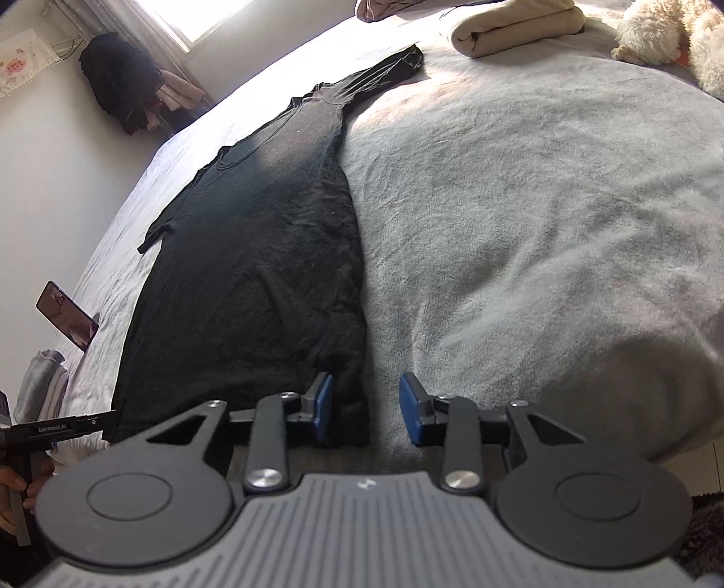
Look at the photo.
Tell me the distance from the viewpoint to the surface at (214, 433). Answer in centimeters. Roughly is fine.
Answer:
It's about 7 cm away.
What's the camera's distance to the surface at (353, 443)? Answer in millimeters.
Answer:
Looks like 156 mm.
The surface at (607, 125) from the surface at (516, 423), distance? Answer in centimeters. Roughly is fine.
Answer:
Close to 23 cm.
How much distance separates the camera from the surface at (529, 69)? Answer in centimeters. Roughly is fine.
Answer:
Close to 25 cm.
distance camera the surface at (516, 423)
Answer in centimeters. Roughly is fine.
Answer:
8 cm.
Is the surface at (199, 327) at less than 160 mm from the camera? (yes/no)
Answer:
No
